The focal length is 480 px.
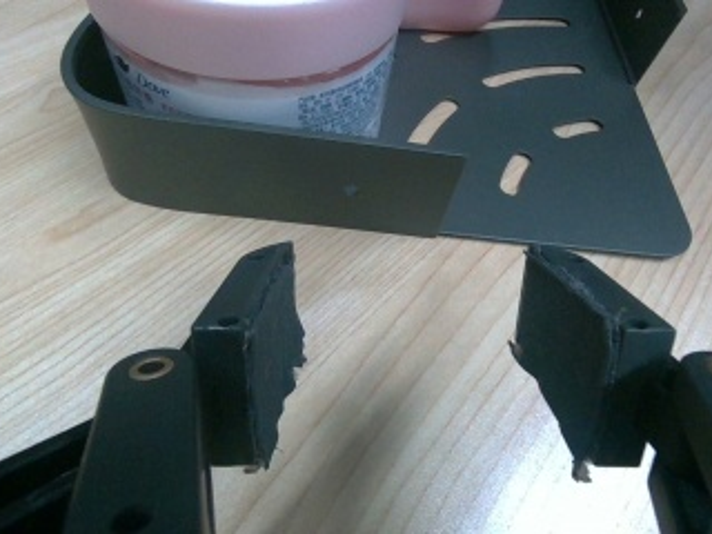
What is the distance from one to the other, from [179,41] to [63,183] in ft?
0.268

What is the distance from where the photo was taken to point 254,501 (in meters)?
0.122

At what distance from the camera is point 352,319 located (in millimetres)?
152

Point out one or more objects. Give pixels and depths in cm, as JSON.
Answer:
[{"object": "jar", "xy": [252, 54], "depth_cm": 12.0}]

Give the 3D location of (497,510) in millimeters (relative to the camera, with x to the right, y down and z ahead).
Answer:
(37, 64, 126)

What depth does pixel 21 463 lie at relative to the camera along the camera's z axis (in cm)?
6.1

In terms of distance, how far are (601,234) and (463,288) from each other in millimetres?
61

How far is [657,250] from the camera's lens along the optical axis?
17.7 centimetres

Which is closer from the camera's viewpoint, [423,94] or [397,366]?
[397,366]

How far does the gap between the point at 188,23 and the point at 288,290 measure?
0.227 feet

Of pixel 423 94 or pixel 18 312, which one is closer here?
pixel 18 312

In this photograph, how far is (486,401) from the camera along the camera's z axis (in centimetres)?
14.1

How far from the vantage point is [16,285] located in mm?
147

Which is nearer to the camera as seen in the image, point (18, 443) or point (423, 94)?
point (18, 443)

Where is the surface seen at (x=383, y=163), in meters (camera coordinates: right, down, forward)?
(0.008, -0.031, 0.143)

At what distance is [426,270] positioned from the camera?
16.4cm

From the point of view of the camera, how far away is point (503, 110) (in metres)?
0.213

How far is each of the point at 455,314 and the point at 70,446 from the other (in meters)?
0.116
